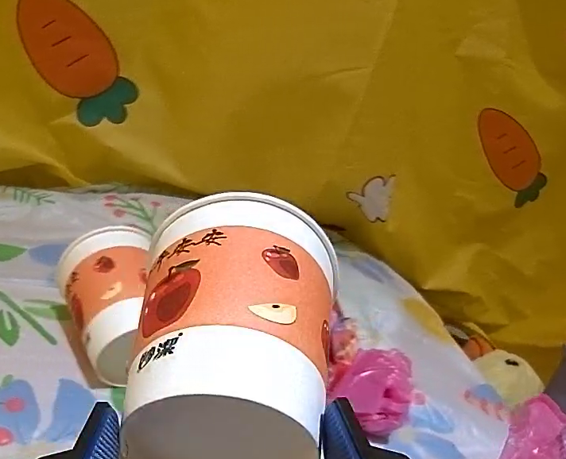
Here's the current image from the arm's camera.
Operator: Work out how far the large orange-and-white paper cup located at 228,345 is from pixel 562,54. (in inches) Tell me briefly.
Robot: The distance from the large orange-and-white paper cup located at 228,345 to pixel 562,54 is 25.7 inches.
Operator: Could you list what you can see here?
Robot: Two paper cups, yellow carrot-print fabric, floral fabric, pink crinkled plastic, a pale yellow object, gripper fingers
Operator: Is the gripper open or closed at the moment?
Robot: The gripper is open, with its two fingers apart.
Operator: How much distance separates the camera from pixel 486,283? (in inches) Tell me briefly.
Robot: From the lens, pixel 486,283 is about 27.2 inches away.
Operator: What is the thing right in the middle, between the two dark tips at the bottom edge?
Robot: A paper cup
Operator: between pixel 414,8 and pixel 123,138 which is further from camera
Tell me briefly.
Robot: Of pixel 414,8 and pixel 123,138, the more distant from the viewpoint is pixel 123,138.
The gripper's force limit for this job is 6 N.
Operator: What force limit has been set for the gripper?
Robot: The gripper's force limit is set to 6 N.
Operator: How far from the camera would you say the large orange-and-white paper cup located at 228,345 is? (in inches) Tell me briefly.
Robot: The large orange-and-white paper cup located at 228,345 sits 4.3 inches from the camera.
